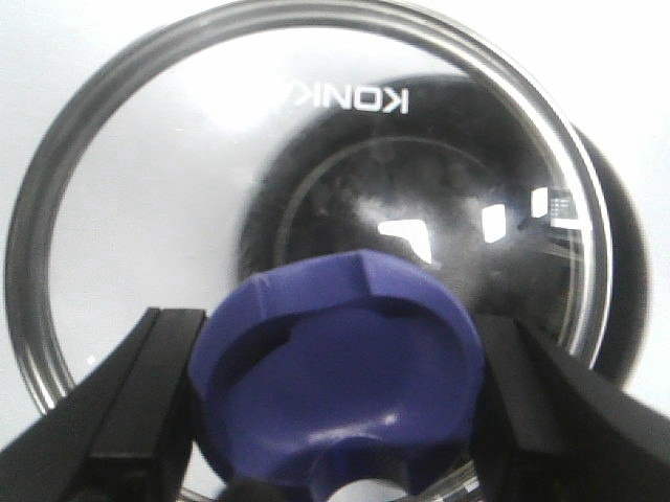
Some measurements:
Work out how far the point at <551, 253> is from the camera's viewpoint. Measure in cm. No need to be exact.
20
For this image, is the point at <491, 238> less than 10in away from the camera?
yes
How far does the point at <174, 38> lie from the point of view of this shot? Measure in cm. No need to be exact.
17
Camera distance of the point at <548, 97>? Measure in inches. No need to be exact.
8
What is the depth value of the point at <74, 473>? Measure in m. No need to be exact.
0.07
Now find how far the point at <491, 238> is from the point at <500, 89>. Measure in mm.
59
